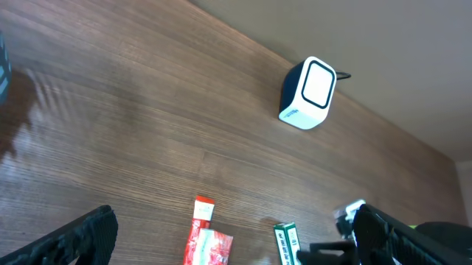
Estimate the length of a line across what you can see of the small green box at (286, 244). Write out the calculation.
Actual size ~ 3.6 cm
Edge pixels: (278, 246), (299, 242)
Size in the image = sqrt((299 - 278)**2 + (246 - 242)**2) = 21 px
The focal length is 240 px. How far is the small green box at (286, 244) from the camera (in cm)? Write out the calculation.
Depth = focal length * actual size / size in the image = 240 * 3.6 / 21 = 41.1 cm
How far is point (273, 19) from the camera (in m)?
0.480
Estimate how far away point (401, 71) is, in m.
0.543
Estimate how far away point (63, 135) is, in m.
0.301
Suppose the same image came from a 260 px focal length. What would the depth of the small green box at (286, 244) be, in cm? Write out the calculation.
Depth = focal length * actual size / size in the image = 260 * 3.6 / 21 = 44.6 cm
